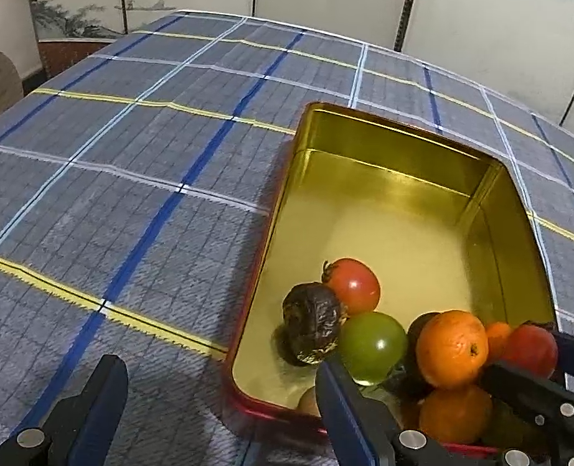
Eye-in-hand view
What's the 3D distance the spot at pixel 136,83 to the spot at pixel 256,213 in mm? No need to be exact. The direct distance between the spot at pixel 136,83 and the spot at pixel 256,213 works out to 239 mm.
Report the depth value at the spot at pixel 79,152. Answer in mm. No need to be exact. Looking through the camera, the spot at pixel 79,152 is about 284 mm away.
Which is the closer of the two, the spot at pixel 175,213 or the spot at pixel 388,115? For the spot at pixel 175,213 versus the spot at pixel 388,115, closer to the camera is the spot at pixel 175,213.
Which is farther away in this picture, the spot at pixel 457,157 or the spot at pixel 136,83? Of the two, the spot at pixel 457,157 and the spot at pixel 136,83, the farther is the spot at pixel 136,83.
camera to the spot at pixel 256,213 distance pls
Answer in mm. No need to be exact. From where the picture was taken, the spot at pixel 256,213 is about 262 mm away.
